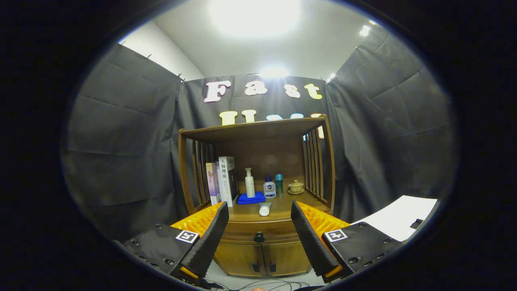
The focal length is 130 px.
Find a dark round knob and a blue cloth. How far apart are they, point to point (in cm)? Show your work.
Dark round knob: at (259, 239), depth: about 36.4 cm
Blue cloth: at (259, 198), depth: about 59.5 cm
Difference in the image plane: about 9.1 cm
Depth difference = 59.5 - 36.4 = 23.1 cm
Distance = sqrt(difference in the image plane^2 + depth difference^2) = sqrt(9.1^2 + 23.1^2) = 24.8 cm
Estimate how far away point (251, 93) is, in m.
1.498
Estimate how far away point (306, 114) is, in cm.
145.0
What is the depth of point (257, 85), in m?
1.541
